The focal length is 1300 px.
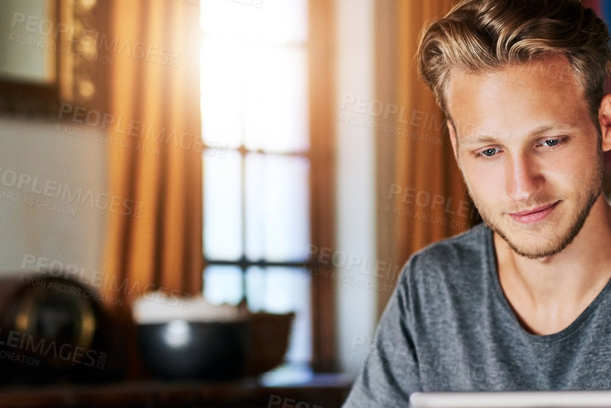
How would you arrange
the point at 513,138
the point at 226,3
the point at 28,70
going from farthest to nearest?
the point at 226,3
the point at 28,70
the point at 513,138

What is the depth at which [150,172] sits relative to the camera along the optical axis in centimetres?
360

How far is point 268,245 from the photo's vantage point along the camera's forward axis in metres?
4.13

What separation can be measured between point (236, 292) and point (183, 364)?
91cm

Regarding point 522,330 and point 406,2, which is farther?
point 406,2

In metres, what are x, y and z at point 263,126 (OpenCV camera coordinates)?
(-0.13, -0.25, 4.16)

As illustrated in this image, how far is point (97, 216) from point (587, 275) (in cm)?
205

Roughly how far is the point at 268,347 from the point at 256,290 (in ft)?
1.99

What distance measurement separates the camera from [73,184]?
348cm

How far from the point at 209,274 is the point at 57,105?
0.77m

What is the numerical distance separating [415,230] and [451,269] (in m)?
2.40

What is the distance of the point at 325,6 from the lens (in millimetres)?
4350

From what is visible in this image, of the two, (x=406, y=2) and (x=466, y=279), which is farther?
(x=406, y=2)

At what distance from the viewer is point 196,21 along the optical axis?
12.5 ft

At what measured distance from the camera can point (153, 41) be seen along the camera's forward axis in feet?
12.0

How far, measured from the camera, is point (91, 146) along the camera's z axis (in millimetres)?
3535

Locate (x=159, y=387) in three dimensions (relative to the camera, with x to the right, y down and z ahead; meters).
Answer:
(-0.33, 0.42, 2.94)

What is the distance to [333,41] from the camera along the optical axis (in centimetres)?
434

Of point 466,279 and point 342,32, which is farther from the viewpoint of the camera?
point 342,32

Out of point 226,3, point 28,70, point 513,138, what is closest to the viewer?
point 513,138

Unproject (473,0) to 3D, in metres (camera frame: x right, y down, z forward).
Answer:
(0.22, -0.27, 1.72)

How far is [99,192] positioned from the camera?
354 centimetres

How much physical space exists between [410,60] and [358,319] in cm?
86
